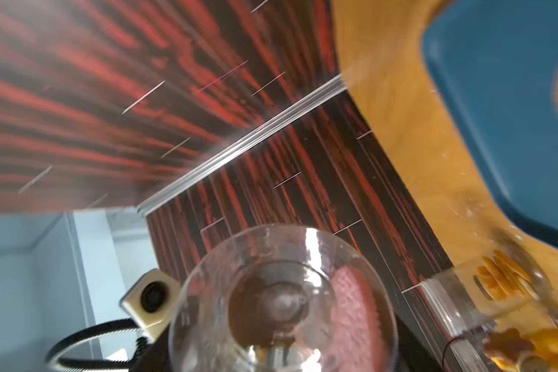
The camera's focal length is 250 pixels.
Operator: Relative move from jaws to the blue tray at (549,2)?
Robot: Right 15.3 centimeters; up 10.2 centimeters; forward 10.5 centimeters.
